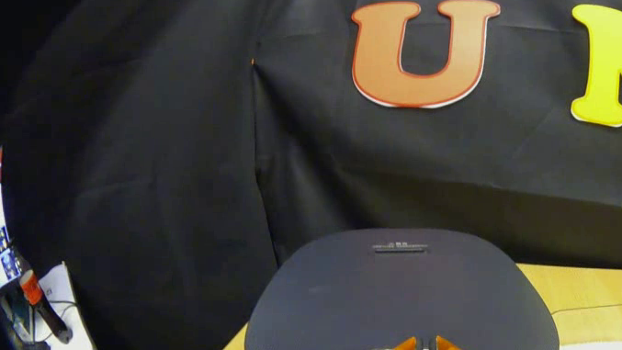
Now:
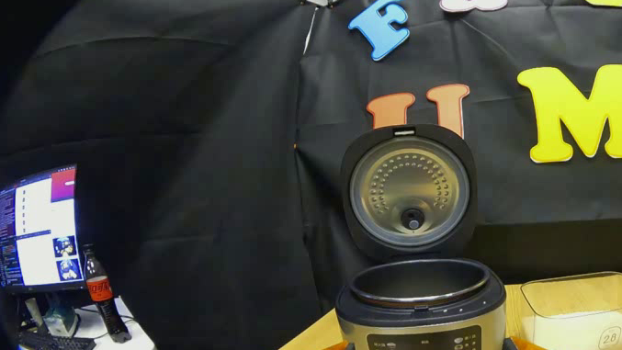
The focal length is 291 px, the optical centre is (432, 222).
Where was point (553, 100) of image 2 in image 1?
[615, 49]
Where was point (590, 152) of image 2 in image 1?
out of view
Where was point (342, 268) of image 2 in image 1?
[302, 212]
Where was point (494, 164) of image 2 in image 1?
[520, 109]
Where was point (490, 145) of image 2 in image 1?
[518, 83]
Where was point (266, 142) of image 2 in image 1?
[218, 60]
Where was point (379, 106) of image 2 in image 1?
[370, 15]
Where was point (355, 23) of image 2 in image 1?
out of view
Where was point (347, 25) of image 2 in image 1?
out of view
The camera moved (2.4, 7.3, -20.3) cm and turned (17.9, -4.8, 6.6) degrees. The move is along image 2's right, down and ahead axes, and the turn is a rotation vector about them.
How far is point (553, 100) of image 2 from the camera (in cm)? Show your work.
Same point in image 1: (615, 49)
Lens distortion: too large to triangulate
Depth: about 63.2 cm
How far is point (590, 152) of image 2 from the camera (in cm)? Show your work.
Same point in image 1: out of view, so can't triangulate
Depth: about 62.3 cm
